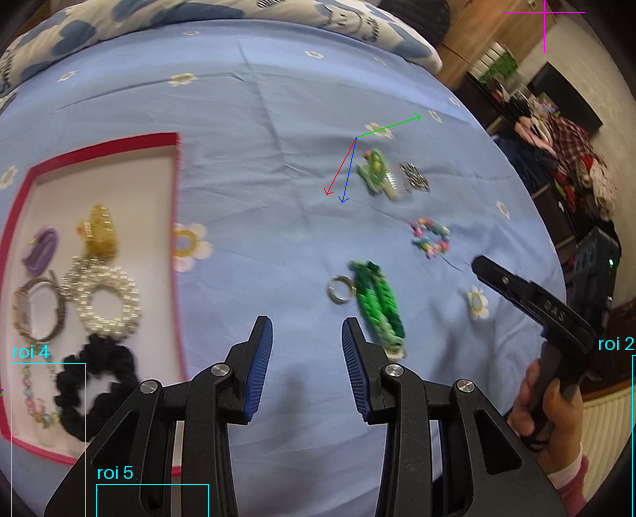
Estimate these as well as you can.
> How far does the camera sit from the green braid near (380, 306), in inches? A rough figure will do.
8 in.
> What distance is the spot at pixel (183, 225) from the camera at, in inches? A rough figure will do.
7 in.
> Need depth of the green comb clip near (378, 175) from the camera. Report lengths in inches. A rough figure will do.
11 in.
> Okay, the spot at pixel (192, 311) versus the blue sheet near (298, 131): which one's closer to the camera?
The spot at pixel (192, 311).
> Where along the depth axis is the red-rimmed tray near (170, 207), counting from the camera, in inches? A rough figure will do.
8 in.
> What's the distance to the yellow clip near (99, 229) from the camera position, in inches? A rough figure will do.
6 in.
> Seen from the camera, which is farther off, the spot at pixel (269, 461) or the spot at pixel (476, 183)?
The spot at pixel (476, 183).
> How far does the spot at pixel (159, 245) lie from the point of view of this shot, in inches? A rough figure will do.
7 in.
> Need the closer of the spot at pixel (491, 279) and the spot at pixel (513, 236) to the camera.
The spot at pixel (491, 279).
